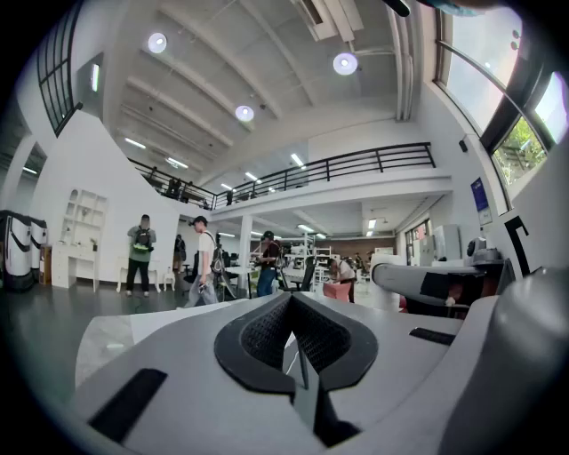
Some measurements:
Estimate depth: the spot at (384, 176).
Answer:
227 centimetres
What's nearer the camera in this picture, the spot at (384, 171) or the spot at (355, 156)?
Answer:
the spot at (384, 171)
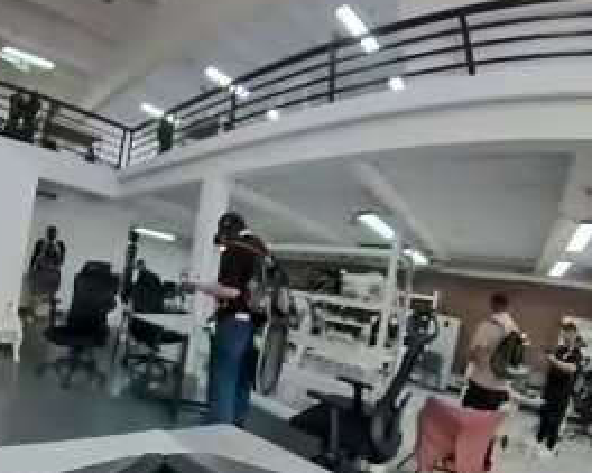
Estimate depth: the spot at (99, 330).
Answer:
250 centimetres
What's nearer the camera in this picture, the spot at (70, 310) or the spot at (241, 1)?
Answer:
the spot at (70, 310)
